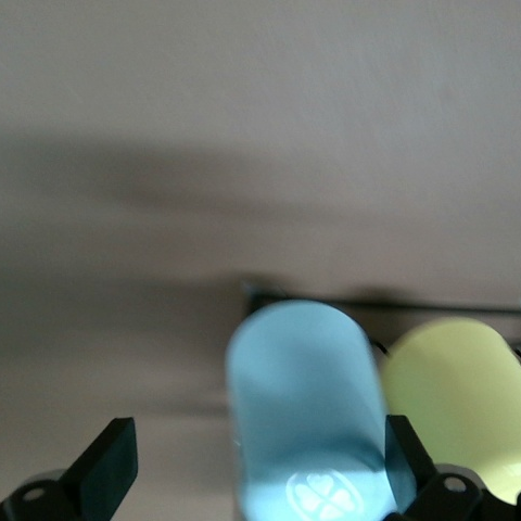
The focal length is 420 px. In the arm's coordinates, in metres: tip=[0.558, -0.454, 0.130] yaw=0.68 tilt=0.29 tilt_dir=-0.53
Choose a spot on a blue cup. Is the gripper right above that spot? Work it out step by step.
Blue cup: pixel (308, 417)
Going straight down, the gripper lands at: (262, 424)
Offset right in the picture: about 0.019 m
Offset up in the picture: about 0.004 m
Picture right, in the arm's axes = (cos(yaw), sin(yaw)) = (cos(0.68), sin(0.68)) = (0.778, 0.629)
Picture up, in the arm's axes = (-sin(yaw), cos(yaw)) = (-0.629, 0.778)
Move = offset right * picture right + offset up * picture up = 0.019 * (0.778, 0.629) + 0.004 * (-0.629, 0.778) = (0.012, 0.015) m
New position = tip + move = (0.558, -0.454) + (0.012, 0.015) = (0.570, -0.439) m
Length of the move = sqrt(0.012^2 + 0.015^2) = 0.019 m
Lined up (within 0.02 m)? 0.019 < 0.02, so yes
